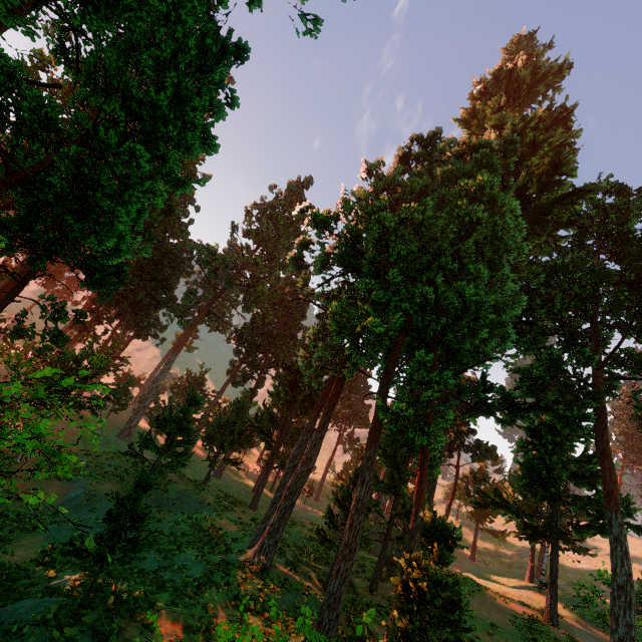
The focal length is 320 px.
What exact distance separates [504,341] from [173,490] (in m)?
26.9

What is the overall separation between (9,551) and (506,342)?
1054 inches

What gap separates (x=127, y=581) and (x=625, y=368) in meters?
30.0

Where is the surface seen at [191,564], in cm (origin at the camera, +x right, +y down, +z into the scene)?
(-612, 1147, 1513)

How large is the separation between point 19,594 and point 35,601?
223 cm

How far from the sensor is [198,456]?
47531 mm

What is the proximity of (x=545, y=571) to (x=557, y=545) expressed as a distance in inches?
315

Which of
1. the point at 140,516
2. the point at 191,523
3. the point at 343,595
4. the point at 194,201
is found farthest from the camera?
the point at 194,201

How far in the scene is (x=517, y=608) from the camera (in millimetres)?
24594

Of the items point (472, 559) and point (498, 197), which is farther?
point (472, 559)

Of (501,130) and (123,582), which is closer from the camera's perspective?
(123,582)

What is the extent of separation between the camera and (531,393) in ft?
66.0

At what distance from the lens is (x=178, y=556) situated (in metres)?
16.1

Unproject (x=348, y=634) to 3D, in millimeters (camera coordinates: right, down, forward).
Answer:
(1185, 13466, 13789)

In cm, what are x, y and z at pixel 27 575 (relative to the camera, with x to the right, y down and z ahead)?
(-1121, 972, 1227)

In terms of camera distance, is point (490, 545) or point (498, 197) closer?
point (498, 197)

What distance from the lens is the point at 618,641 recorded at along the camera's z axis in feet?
50.4

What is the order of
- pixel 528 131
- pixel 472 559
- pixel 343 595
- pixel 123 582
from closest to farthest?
pixel 123 582 < pixel 343 595 < pixel 528 131 < pixel 472 559

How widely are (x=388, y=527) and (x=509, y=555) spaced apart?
160 ft

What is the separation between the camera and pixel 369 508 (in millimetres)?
16797

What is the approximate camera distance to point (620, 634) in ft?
50.6

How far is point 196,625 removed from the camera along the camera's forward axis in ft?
35.0

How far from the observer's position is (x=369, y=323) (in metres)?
13.6
